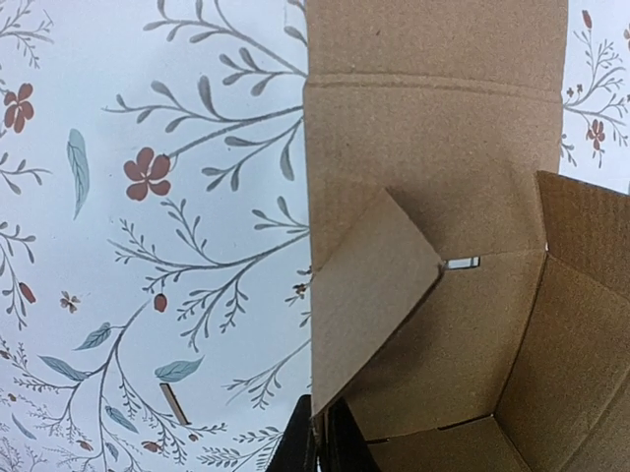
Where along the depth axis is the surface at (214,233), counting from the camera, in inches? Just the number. 4
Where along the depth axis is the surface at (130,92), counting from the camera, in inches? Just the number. 3
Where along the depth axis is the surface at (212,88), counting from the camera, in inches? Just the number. 4
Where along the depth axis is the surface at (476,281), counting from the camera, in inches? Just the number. 5
